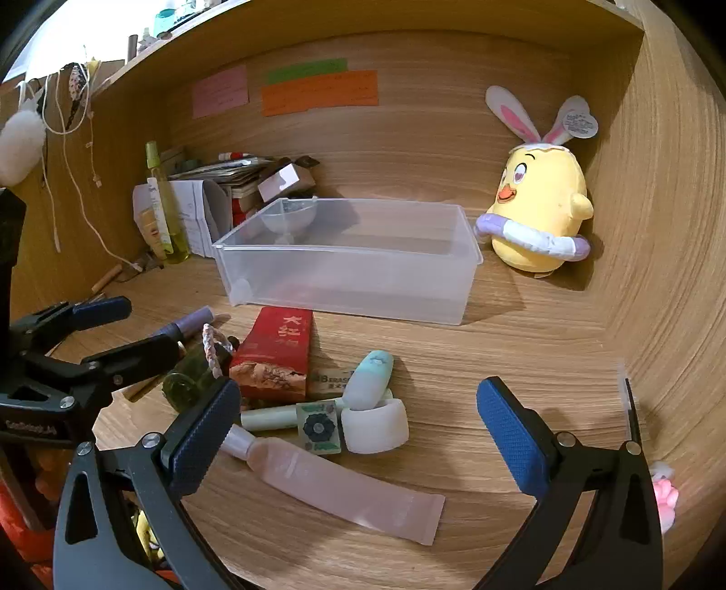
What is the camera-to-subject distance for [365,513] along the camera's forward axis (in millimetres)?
122

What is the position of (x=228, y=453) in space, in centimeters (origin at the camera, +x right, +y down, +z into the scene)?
(-9.0, 10.6, 15.9)

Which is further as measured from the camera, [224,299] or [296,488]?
[224,299]

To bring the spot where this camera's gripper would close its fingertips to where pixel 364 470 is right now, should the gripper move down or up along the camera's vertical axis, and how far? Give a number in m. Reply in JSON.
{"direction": "down", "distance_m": 0.069}

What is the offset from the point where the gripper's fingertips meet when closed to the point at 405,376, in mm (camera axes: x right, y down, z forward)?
(37, 23, 86)

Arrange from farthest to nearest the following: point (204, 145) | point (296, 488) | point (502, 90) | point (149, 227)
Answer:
point (204, 145)
point (149, 227)
point (502, 90)
point (296, 488)

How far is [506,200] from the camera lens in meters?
0.298

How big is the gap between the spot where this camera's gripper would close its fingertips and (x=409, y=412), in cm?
8.0

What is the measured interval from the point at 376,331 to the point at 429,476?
0.142 m

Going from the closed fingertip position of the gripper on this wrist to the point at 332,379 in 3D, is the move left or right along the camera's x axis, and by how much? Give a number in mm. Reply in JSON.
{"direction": "left", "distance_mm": 20}

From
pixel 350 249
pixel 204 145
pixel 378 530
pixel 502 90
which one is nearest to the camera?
pixel 378 530

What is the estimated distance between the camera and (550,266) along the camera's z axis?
28.5 centimetres

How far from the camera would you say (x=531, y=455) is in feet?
0.203

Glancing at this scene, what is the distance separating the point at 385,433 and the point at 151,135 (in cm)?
67.4

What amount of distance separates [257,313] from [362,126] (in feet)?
1.088

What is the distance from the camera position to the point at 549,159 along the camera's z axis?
243 millimetres

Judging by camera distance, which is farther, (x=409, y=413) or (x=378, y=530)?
(x=409, y=413)

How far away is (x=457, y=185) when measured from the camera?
407 millimetres

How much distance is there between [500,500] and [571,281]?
1.064 feet

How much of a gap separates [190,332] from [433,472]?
252 mm

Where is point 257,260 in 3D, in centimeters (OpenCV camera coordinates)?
(-9.6, -4.0, 25.7)

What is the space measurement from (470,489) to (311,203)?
373 mm

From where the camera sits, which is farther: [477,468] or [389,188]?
[389,188]

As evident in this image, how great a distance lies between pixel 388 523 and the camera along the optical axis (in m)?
0.117

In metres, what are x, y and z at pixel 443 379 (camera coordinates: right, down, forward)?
(0.068, 0.062, 0.209)

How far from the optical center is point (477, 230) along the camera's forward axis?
0.341 m

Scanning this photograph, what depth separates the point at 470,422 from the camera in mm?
174
